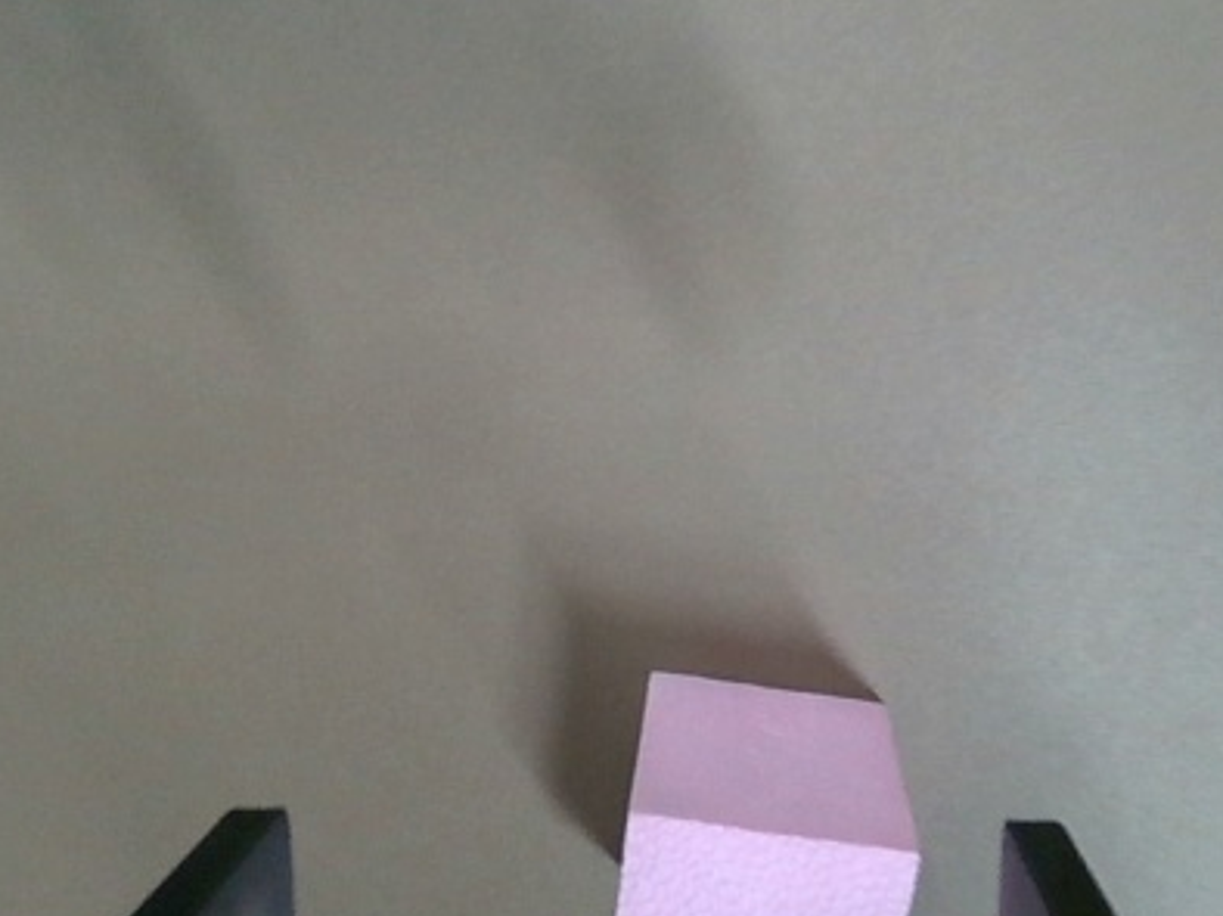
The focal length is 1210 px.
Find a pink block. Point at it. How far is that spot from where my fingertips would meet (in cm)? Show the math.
Where the fingertips would meet: at (648, 881), depth ~ 16.4 cm
Pink block: at (758, 914), depth ~ 24.6 cm
Forward = object depth - fingertip depth = 24.6 - 16.4 = 8.2 cm
Right of the fingertips ~ 1.8 cm
Down from the fingertips ~ 3.8 cm
Distance = sqrt(forward**2 + right**2 + down**2) = sqrt(8.2**2 + 1.8**2 + 3.8**2) = 9.2 cm
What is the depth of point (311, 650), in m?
0.301
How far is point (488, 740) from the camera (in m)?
0.306
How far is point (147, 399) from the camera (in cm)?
28.4
